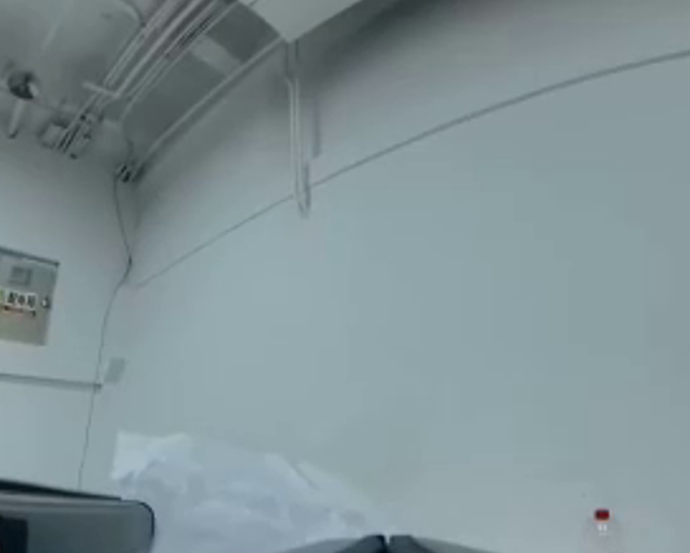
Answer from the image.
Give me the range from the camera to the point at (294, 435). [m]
1.22 m
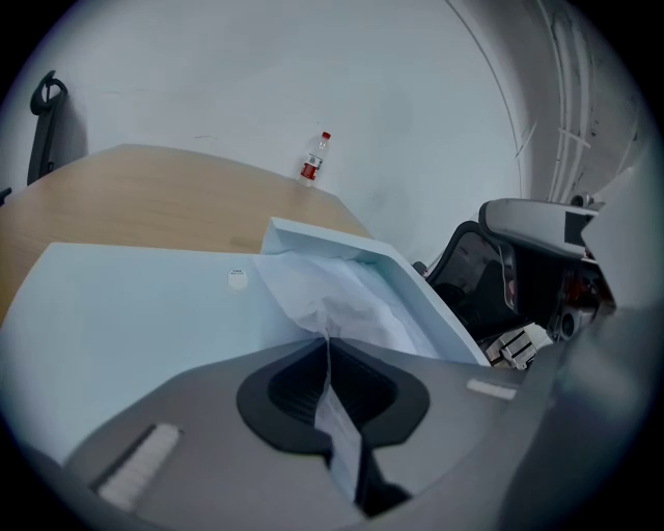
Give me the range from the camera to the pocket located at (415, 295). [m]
0.20 m
